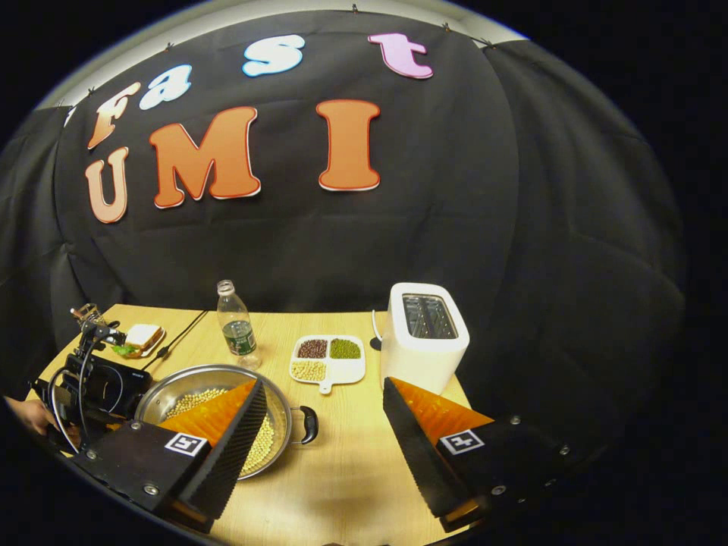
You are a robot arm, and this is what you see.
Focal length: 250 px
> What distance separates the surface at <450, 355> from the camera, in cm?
About 30.9 centimeters
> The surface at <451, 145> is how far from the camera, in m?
About 0.505 meters
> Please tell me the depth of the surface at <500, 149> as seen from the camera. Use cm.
About 50.3 centimeters
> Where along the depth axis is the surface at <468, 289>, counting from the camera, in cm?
About 67.1 centimeters
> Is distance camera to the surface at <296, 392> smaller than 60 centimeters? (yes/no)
Yes
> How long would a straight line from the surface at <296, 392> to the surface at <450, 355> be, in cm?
About 27.2 centimeters
